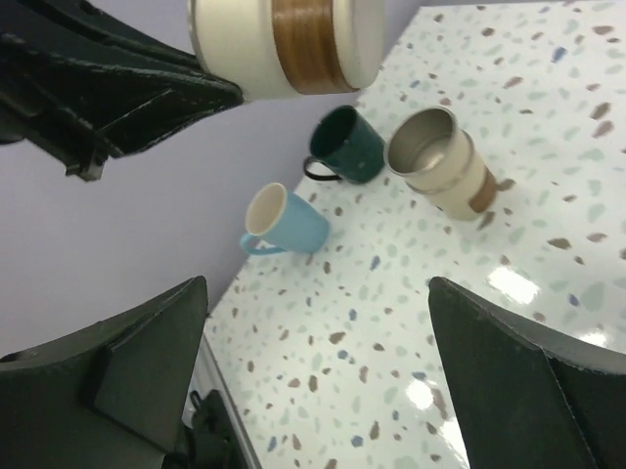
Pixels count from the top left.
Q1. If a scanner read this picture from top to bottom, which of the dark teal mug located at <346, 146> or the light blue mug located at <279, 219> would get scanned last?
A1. the light blue mug

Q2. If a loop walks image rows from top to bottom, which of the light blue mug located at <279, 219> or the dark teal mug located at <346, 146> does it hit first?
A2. the dark teal mug

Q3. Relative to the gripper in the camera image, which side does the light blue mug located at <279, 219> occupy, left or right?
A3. left

